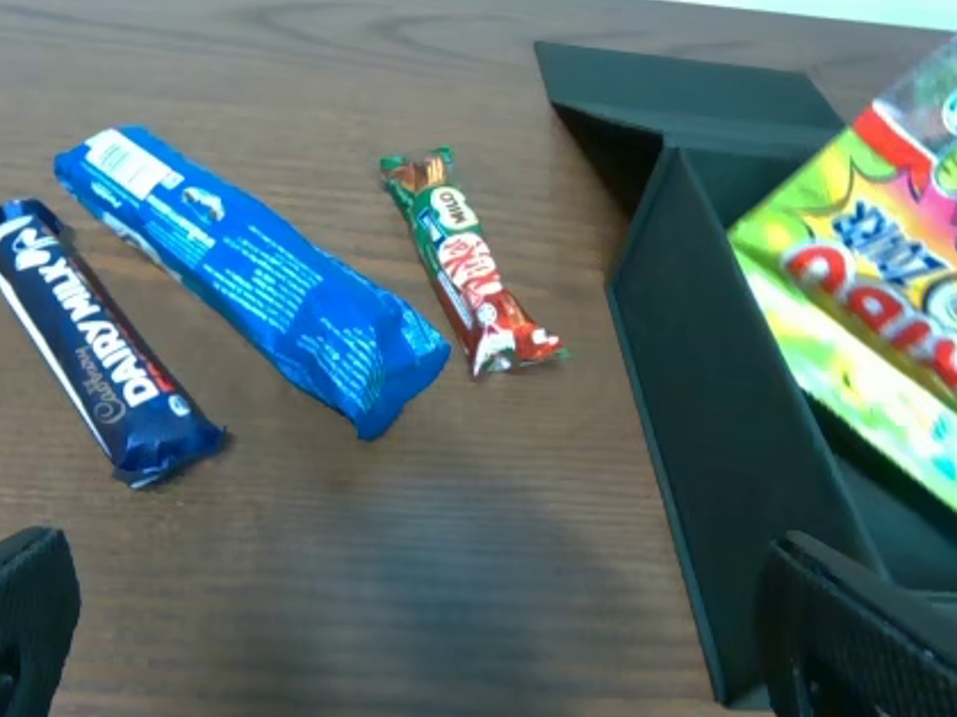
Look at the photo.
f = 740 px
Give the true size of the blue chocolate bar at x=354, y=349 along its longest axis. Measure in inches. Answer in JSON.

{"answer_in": 6.6}

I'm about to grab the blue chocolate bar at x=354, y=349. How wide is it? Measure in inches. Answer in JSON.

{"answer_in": 1.6}

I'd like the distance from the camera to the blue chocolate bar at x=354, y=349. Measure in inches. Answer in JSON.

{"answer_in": 10.1}

